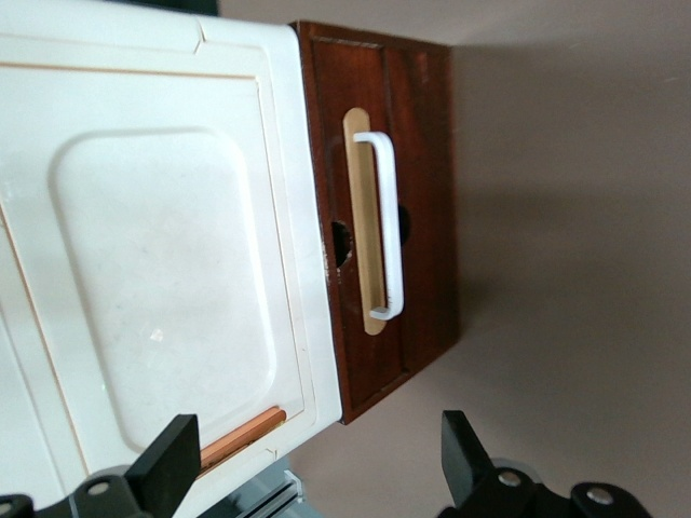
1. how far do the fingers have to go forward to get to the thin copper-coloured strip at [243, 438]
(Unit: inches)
5.6 inches
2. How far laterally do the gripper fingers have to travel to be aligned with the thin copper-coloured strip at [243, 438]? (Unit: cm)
6.8 centimetres left
